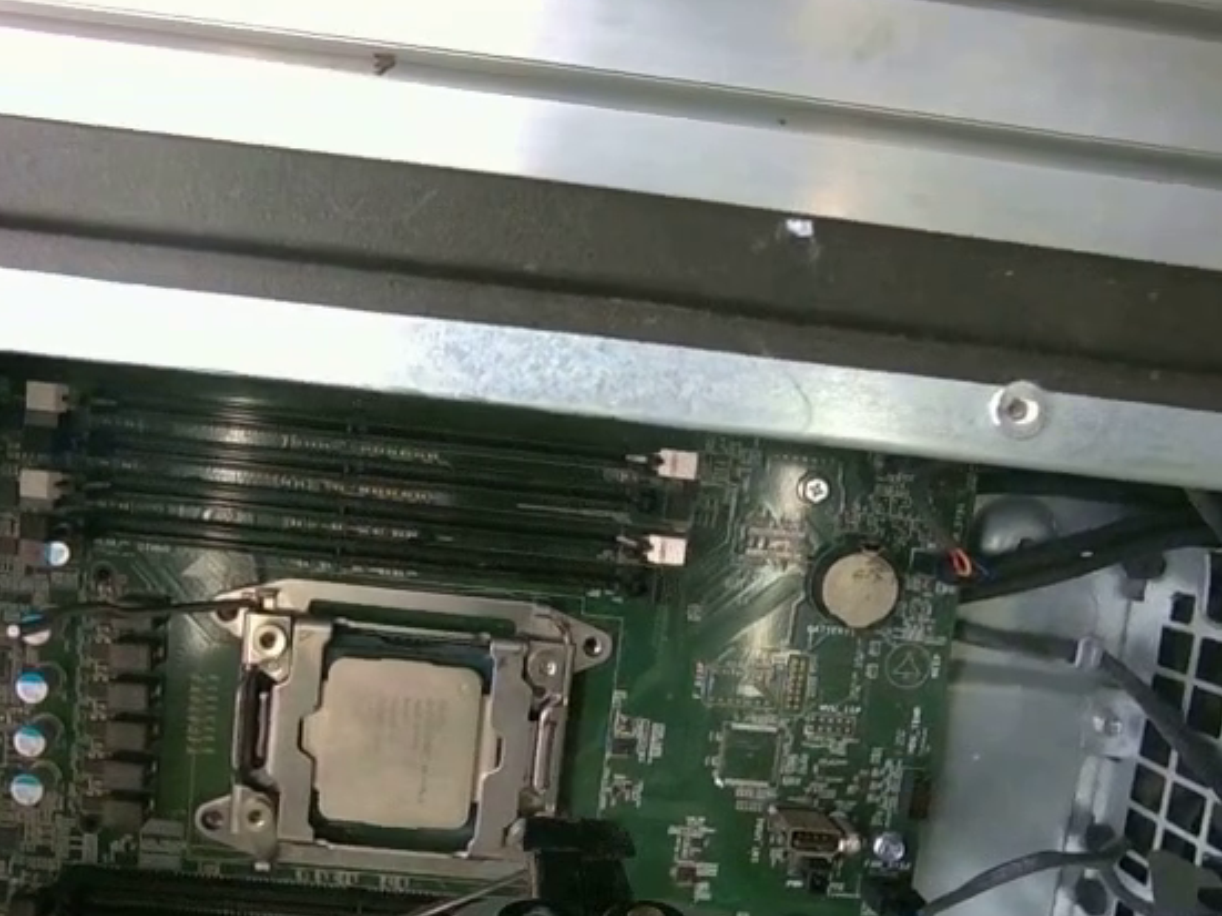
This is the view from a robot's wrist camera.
the coin battery at pixel (850, 582) camera distance (meters) ... 0.227
estimated width of the cpu at pixel (395, 741) (meters) ... 0.045
